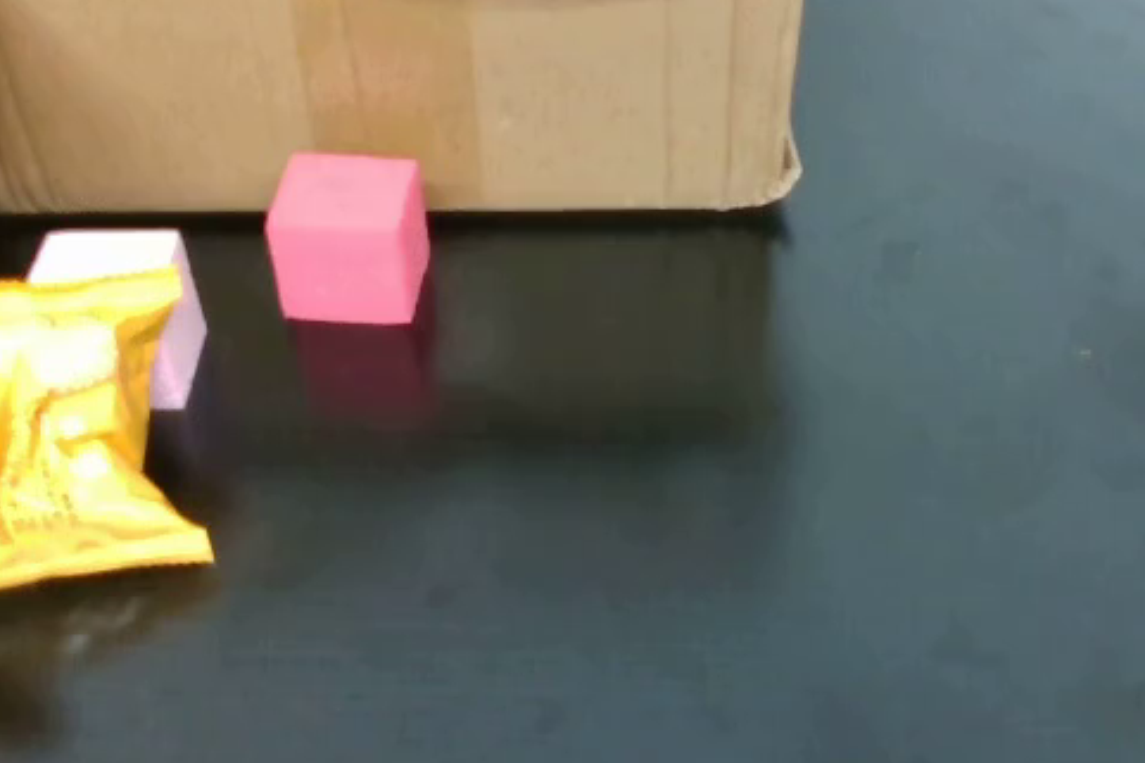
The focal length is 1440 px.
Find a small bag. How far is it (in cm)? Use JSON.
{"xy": [51, 433], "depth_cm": 34.5}
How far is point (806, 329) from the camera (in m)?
0.439
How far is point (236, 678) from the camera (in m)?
0.336
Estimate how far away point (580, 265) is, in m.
0.458
